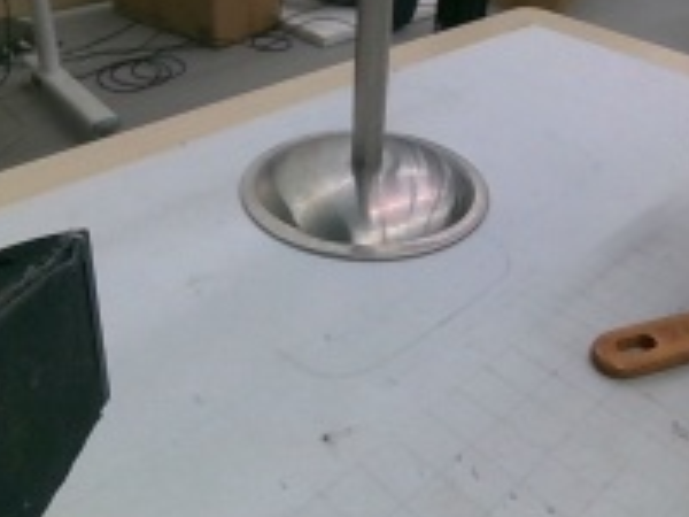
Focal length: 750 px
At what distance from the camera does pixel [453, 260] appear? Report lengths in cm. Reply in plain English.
Roughly 40 centimetres from the viewpoint.
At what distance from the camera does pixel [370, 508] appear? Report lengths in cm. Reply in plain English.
Roughly 28 centimetres from the viewpoint.
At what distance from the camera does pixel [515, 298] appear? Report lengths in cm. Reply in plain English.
Roughly 38 centimetres from the viewpoint.
